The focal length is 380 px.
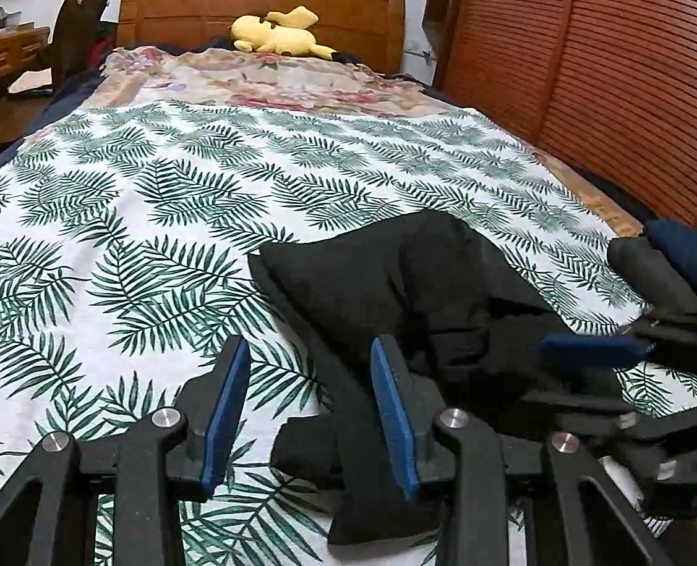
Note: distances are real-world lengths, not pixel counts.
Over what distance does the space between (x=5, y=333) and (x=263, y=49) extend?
1.445m

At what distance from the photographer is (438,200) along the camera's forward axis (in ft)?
1.947

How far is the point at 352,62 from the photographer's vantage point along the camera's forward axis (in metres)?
1.444

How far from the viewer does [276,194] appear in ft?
1.661

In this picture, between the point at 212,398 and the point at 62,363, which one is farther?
the point at 62,363

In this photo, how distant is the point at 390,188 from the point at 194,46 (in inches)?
52.51

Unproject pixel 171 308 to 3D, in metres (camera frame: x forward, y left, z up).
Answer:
(0.301, 0.149, -0.024)

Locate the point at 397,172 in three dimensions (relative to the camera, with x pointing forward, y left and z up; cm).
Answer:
(65.9, -9.0, 19.5)

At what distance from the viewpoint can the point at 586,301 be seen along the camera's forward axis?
1.450 feet

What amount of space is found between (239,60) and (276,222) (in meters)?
1.083

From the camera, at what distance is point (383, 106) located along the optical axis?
1.065 m

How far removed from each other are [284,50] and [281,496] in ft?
5.121

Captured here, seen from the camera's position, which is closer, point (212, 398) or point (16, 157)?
point (212, 398)

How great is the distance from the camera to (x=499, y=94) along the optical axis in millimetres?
1212

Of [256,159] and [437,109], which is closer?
[256,159]

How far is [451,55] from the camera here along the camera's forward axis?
146.1 centimetres

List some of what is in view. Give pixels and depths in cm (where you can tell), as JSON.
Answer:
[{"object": "louvred wardrobe", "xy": [616, 23]}, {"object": "yellow plush toy", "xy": [279, 33], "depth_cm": 130.8}, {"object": "green leaf-print cover", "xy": [135, 221], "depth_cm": 38.0}, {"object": "black garment", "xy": [417, 295]}]

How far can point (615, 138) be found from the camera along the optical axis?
0.795m
